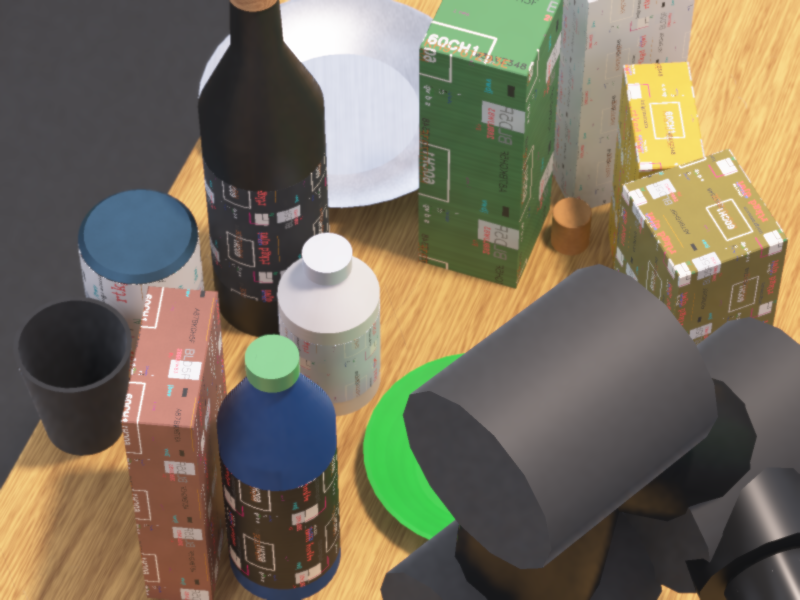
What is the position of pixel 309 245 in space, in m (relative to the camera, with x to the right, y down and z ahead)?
(-0.054, -0.033, 1.680)

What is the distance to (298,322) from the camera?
1692 millimetres

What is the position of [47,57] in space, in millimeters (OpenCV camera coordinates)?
(-353, -243, 2793)

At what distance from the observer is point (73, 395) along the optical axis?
1673mm

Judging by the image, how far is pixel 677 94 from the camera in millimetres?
1703

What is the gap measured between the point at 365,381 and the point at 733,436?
15.41 inches

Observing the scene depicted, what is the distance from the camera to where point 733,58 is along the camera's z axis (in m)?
1.940

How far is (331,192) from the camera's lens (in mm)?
1851

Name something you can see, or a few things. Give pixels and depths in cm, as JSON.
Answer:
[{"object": "box", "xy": [487, 134], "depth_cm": 170.7}]

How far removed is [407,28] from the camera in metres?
1.937

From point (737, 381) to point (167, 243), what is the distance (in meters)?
0.420

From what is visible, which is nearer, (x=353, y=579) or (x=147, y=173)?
(x=353, y=579)

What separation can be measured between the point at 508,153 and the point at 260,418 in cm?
26.8

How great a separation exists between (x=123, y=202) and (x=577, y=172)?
30.4 cm

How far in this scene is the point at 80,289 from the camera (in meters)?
2.619

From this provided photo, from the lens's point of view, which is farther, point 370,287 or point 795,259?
point 795,259

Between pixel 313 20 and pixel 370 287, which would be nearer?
pixel 370 287

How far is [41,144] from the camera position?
8.941ft
